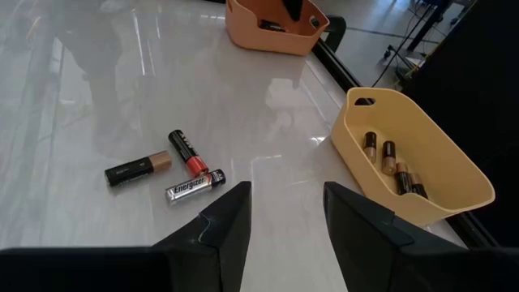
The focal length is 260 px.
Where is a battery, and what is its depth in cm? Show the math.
Position in the image: (203, 183)
Edge pixels: (165, 197), (224, 175)
Apparent span = sqrt((224 - 165)^2 + (197 - 175)^2) = 63 px
True span ≈ 4.9 cm
Depth = focal length * true span / apparent span = 260 * 4.9 / 63 = 20.2 cm
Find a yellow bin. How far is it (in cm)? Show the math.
Position in the image: (456, 183)
Edge pixels: (346, 103), (453, 214)
Apparent span = sqrt((453 - 346)^2 + (214 - 103)^2) = 154 px
True span ≈ 15.3 cm
Depth = focal length * true span / apparent span = 260 * 15.3 / 154 = 25.8 cm
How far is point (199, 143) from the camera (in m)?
0.253
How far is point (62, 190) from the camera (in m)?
0.187
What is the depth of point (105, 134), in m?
0.228
